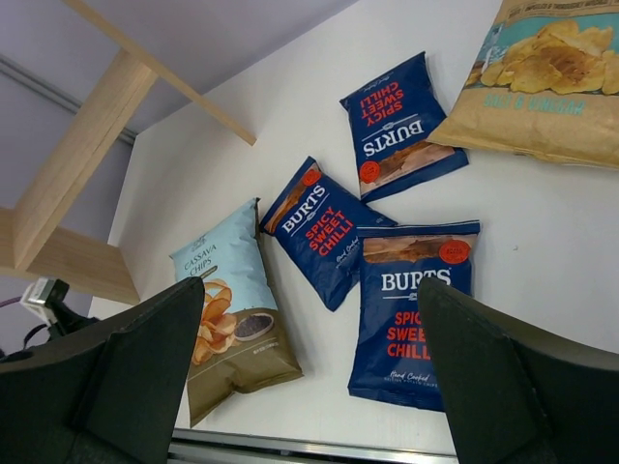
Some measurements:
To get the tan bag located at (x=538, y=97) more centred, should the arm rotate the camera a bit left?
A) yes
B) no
B) no
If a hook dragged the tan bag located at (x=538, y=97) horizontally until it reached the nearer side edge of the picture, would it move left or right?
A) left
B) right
B) right
